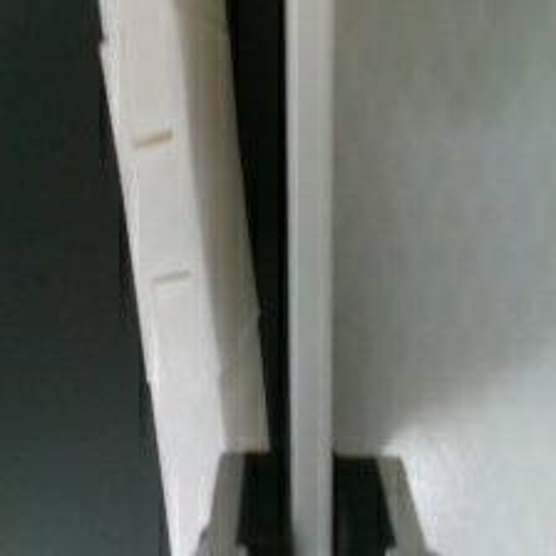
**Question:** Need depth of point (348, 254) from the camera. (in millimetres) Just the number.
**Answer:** 86

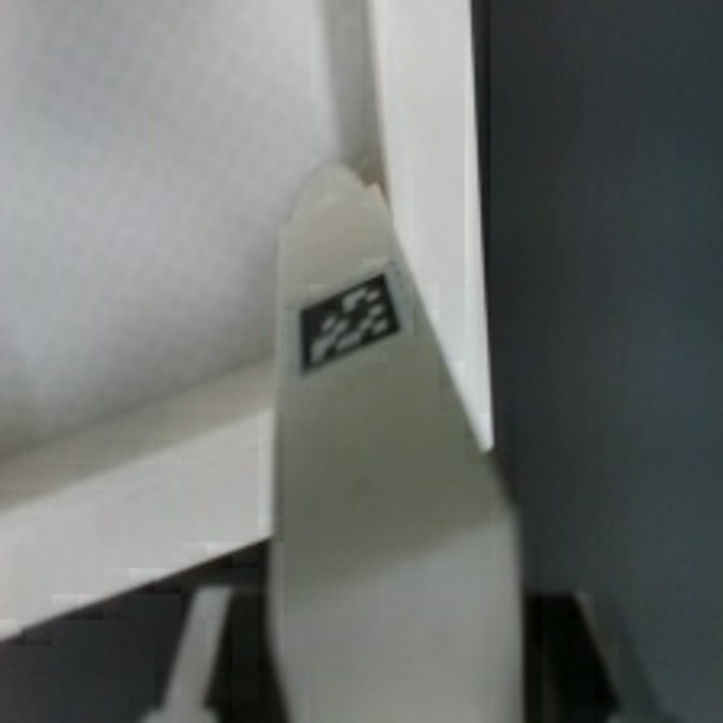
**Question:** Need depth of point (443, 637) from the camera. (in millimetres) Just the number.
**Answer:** 76

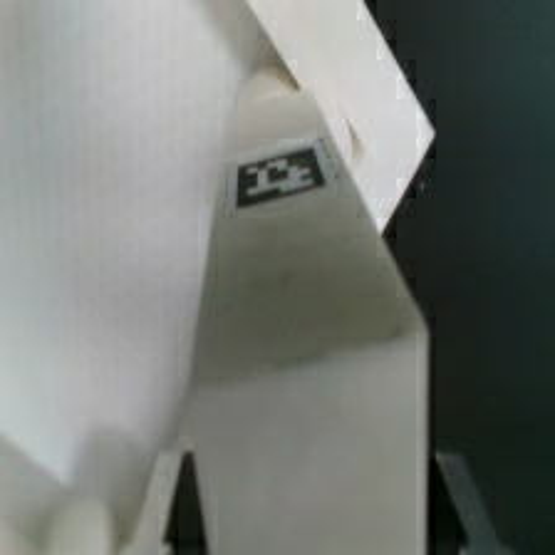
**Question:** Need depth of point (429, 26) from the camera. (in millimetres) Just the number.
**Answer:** 173

